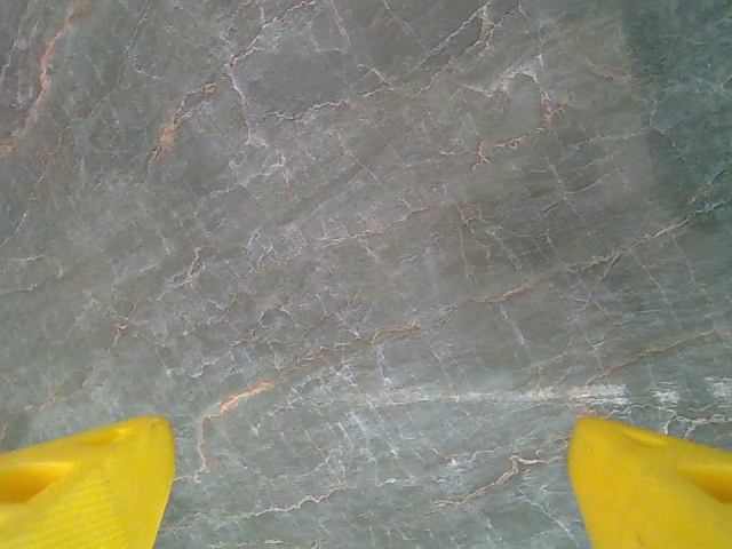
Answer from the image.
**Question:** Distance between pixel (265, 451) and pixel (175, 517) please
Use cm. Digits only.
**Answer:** 12.9

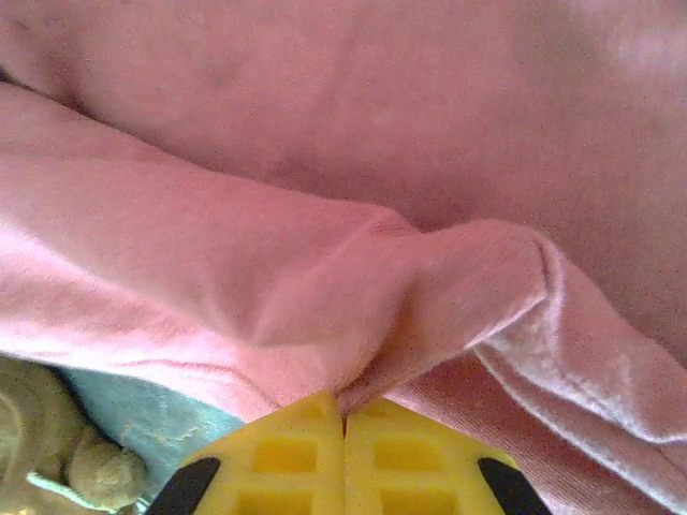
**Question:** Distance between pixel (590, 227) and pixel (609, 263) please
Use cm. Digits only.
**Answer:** 0.8

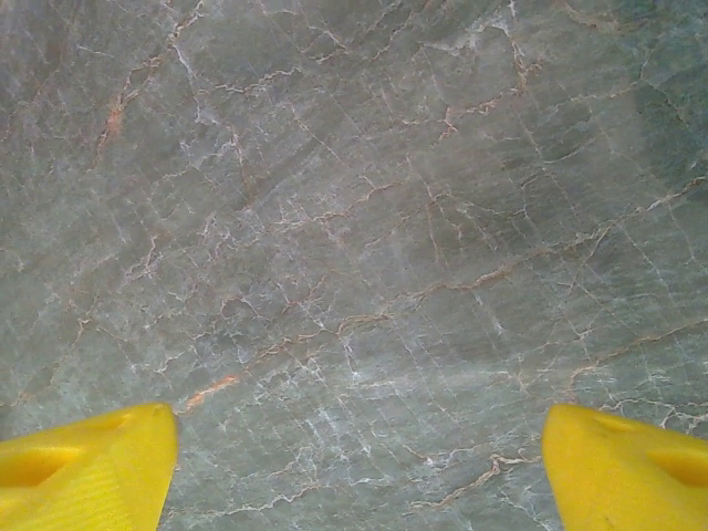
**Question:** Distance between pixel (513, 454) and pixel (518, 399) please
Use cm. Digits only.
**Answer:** 2.9

